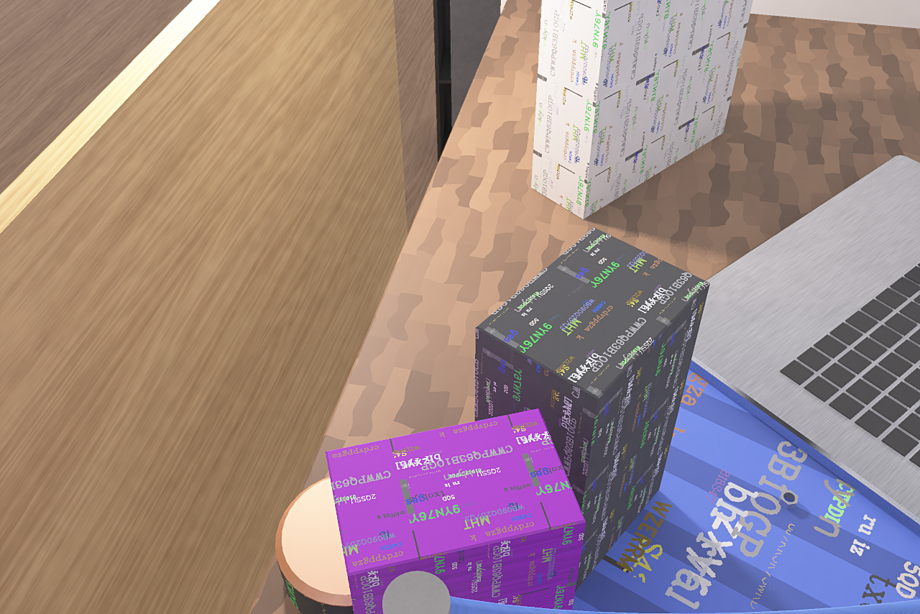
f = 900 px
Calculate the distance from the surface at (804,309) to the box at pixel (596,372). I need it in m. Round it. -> Approximately 0.32 metres.
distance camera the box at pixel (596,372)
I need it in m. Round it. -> Around 0.39 metres.
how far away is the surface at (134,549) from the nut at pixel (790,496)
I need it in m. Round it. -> Around 0.47 metres.
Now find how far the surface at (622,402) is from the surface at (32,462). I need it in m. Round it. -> 0.35 metres or so.
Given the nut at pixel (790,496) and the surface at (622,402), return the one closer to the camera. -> The surface at (622,402) sits closer.
